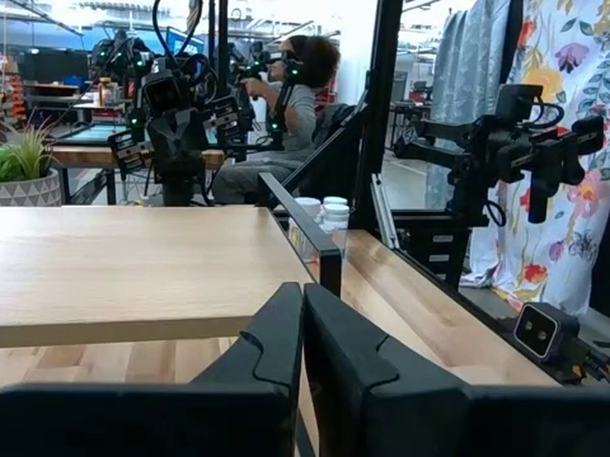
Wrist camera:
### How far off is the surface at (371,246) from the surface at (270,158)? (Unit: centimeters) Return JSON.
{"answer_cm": 124.2}

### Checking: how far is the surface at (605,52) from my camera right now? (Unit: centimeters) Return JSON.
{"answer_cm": 201.9}

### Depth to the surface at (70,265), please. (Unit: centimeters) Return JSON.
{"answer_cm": 25.2}

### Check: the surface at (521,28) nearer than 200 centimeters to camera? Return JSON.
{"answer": false}

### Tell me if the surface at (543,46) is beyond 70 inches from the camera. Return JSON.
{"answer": true}

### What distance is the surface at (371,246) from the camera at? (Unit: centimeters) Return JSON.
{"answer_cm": 73.6}

